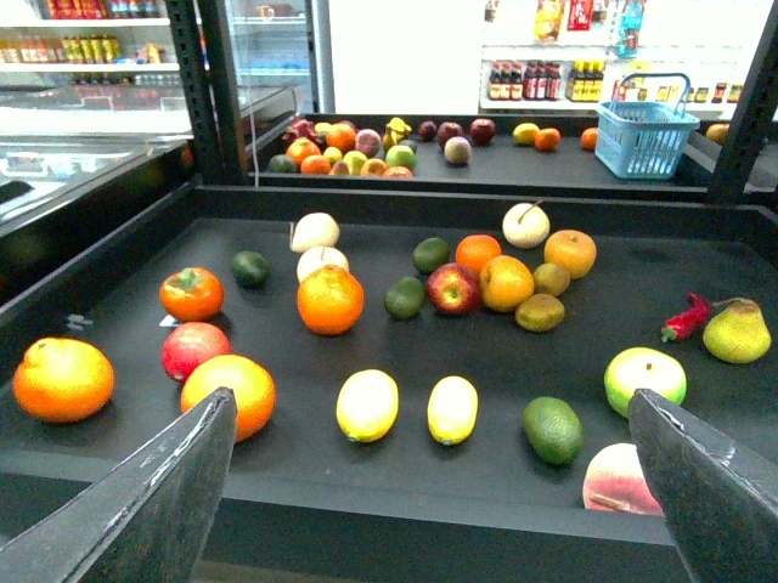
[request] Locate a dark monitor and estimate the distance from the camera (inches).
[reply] No dark monitor in view, so I can't say.
